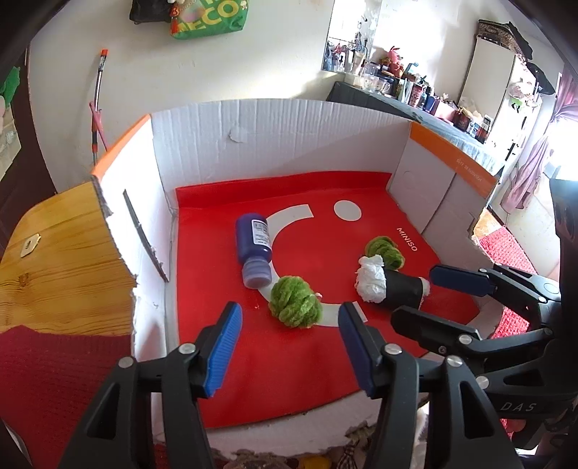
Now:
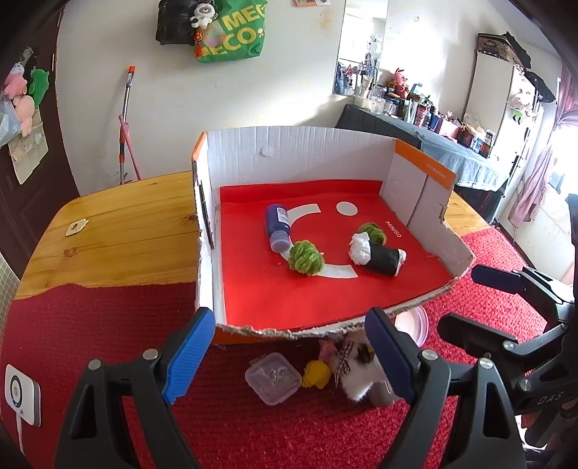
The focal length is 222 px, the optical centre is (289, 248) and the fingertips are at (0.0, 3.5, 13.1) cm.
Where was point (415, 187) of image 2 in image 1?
[437, 185]
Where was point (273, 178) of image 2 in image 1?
[248, 171]
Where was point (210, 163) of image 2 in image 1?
[158, 157]
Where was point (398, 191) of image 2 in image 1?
[412, 186]
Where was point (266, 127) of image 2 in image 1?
[236, 101]
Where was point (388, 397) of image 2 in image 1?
out of view
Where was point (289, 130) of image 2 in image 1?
[270, 104]
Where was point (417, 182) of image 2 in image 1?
[440, 180]
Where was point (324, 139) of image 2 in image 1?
[319, 116]
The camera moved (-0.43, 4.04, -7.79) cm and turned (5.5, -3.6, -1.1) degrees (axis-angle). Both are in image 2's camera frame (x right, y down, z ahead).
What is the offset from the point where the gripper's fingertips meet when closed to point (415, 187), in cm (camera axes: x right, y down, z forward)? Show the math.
Same point in image 1: (437, 185)
Lens distortion: too large to triangulate
Depth ≈ 26.5 cm
Right of the camera ≈ 17.6 cm
Down from the camera ≈ -8.7 cm
Offset = (right, down, depth) - fingertips = (17.6, -8.7, 26.5) - (0.0, 3.5, 13.1) = (17.6, -12.2, 13.4) cm
If I closed now, would that point be between the fingertips? no
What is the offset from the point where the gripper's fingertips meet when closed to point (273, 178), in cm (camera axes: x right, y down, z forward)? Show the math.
Same point in image 1: (248, 171)
Lens distortion: small
Without the rotation = (248, 171) rotated by (-5.5, 3.6, 1.1) degrees = (264, 194)
Disparity in y = 194 - 178 = 16 px
Pixels from centre = 194 - 248 = -54 px
Depth = (focal length * move down - pixels from centre * move ahead) / disparity = (222 * 4.04 - (-54) * (-7.79)) / 16 = (896.88 - 420.66) / 16 = 476.22 / 16 = 29.8 cm
Right of the camera ≈ -2.2 cm
Down from the camera ≈ -9.9 cm
Offset = (right, down, depth) - fingertips = (-2.2, -9.9, 29.8) - (0.0, 3.5, 13.1) = (-2.2, -13.4, 16.7) cm
If I closed now, would that point be between the fingertips? no
